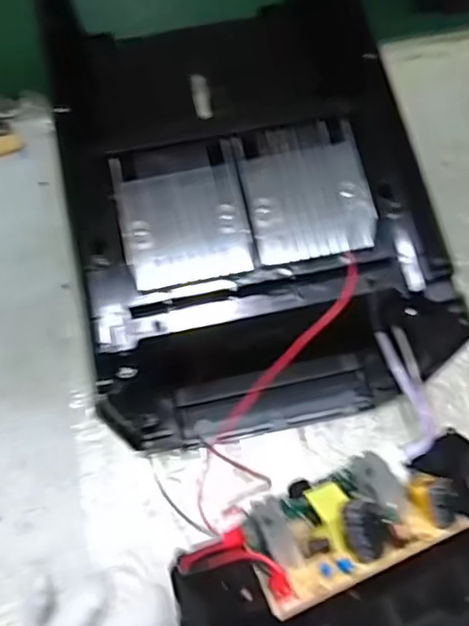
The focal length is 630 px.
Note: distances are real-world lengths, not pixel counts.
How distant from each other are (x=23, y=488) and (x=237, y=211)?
232 millimetres

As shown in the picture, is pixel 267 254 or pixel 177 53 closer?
pixel 267 254

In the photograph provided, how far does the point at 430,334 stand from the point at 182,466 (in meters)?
0.18

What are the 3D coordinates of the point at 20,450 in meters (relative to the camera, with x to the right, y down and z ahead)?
(-0.144, 0.093, 0.425)

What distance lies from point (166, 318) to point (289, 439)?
0.13m

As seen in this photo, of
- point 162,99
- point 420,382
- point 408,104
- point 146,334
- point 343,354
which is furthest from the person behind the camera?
point 162,99

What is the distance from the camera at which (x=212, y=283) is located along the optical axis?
35.7cm

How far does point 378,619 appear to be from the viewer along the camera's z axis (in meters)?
0.30

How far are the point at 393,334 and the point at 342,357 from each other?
43 millimetres

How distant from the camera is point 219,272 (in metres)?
0.36

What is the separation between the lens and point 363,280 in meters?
0.36

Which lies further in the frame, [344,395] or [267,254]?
[344,395]

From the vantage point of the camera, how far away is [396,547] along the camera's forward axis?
11.30 inches

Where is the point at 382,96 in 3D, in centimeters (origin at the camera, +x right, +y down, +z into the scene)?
(8.7, -12.7, 37.5)

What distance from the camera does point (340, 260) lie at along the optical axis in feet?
1.18

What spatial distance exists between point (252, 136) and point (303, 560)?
0.764ft

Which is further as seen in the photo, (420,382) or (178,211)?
(420,382)

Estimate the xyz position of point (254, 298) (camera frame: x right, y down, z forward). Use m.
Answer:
(0.012, -0.008, 0.358)

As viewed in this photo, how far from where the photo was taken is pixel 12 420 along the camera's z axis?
431mm

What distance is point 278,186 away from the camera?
364 millimetres

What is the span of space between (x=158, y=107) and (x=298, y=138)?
0.804 ft

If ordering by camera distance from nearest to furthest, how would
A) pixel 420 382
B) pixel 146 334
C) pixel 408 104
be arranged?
pixel 146 334
pixel 420 382
pixel 408 104

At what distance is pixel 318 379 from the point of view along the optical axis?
43.6 centimetres
